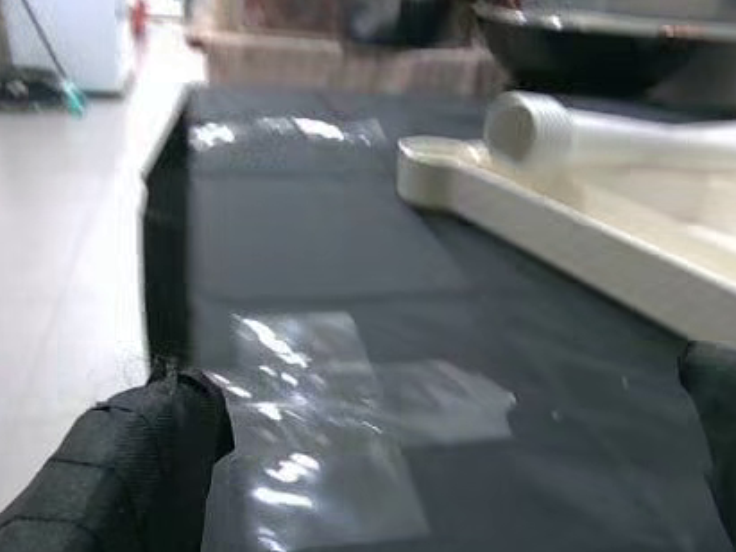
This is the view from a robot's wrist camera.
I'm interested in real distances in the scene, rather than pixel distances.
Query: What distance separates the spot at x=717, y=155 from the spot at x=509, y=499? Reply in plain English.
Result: It's about 36.8 centimeters.
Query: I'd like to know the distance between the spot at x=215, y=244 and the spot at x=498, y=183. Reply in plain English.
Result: roughly 16.8 centimeters
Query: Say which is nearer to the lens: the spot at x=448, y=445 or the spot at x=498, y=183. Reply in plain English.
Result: The spot at x=448, y=445, I think.
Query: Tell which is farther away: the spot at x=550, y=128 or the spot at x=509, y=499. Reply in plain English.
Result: The spot at x=550, y=128 sits farther back.
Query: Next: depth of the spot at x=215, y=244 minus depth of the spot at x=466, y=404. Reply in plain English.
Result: 12.8 centimeters.
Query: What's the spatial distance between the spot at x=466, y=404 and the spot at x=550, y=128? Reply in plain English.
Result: That's roughly 20.4 centimeters.
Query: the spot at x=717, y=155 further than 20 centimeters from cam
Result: Yes
